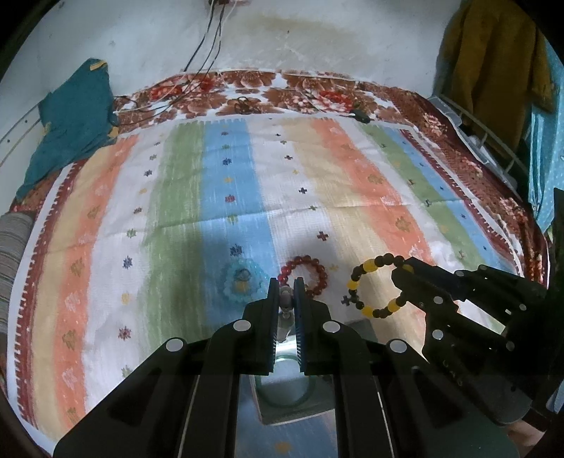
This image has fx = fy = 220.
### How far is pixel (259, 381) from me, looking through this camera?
21.5 centimeters

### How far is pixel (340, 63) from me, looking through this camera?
75.2 centimeters

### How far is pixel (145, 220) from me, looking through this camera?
33.5 centimeters

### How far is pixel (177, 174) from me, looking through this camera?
41.4 centimeters

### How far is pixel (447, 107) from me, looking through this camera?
80.6 centimeters

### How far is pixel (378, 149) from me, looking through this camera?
58.1 centimeters

